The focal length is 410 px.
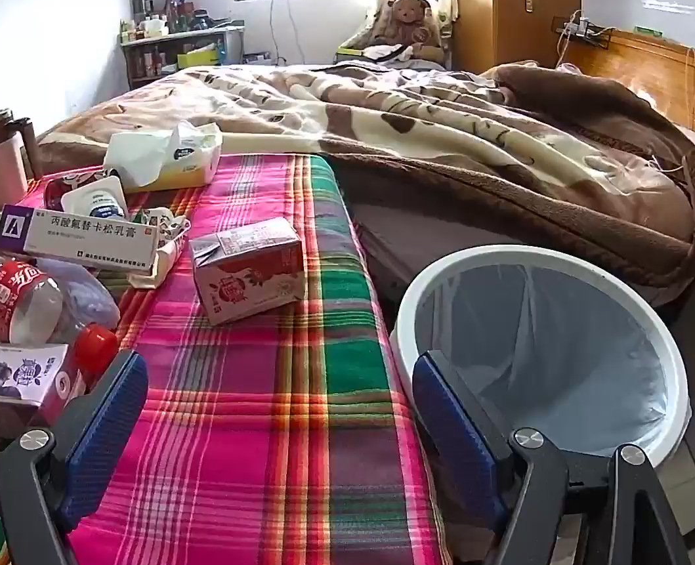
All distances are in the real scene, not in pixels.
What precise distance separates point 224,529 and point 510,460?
0.130 meters

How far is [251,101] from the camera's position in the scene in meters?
1.020

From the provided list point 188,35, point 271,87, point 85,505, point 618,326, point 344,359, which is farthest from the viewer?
point 188,35

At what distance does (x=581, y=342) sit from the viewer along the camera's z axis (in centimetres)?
32.6

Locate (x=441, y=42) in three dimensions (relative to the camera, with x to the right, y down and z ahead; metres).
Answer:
(0.653, -1.481, 2.187)

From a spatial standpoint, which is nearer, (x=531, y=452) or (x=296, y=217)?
(x=531, y=452)

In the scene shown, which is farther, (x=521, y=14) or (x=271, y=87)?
(x=521, y=14)

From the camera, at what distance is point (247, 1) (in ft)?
7.022

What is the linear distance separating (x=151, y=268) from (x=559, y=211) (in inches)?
22.07

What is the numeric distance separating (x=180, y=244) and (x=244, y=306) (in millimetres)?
88

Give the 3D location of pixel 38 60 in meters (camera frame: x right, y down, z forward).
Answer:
(-1.353, -1.003, 1.212)

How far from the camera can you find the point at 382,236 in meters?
0.572

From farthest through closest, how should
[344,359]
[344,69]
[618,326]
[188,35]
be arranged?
1. [188,35]
2. [344,69]
3. [618,326]
4. [344,359]

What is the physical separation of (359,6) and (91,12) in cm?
166.9

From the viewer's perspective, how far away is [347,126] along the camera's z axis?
0.789 metres

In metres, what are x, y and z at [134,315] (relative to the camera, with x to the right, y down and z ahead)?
(-0.146, 0.025, 0.253)

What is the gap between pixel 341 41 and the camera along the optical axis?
233.6 centimetres

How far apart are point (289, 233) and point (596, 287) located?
271 millimetres

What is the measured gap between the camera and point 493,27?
62.71 inches

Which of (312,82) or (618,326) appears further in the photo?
(312,82)

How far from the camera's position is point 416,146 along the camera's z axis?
2.315ft

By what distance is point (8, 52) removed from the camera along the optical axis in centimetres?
101.1

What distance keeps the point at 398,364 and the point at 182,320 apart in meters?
0.143
